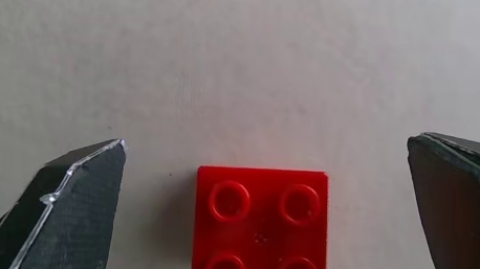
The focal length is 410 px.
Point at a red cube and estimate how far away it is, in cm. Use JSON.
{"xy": [262, 219], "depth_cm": 9.8}
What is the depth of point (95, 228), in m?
0.08
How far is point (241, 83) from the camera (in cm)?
13.2
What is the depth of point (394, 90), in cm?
13.4
